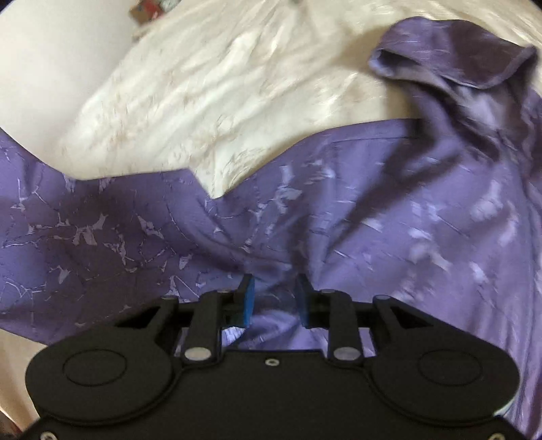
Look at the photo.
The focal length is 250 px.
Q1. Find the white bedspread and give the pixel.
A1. x=203, y=85

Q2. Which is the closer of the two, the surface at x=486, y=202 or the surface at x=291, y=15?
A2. surface at x=486, y=202

